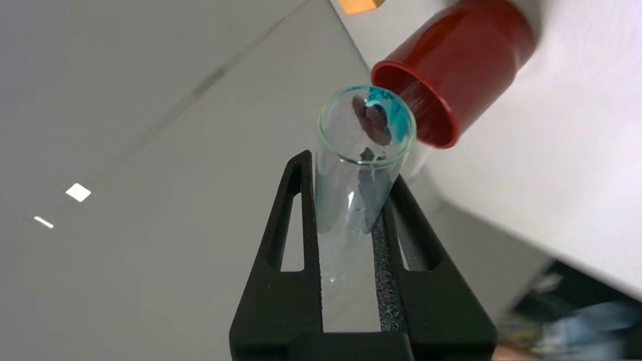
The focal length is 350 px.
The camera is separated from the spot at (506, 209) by 47.1 centimetres.
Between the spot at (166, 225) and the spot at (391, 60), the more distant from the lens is the spot at (166, 225).
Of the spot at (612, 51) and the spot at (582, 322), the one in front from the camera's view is the spot at (612, 51).
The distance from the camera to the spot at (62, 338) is 41.4 centimetres.
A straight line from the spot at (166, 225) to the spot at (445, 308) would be 41.3 centimetres long.
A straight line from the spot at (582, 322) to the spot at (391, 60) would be 107.7 centimetres long.
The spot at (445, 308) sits 7.3 centimetres from the camera.
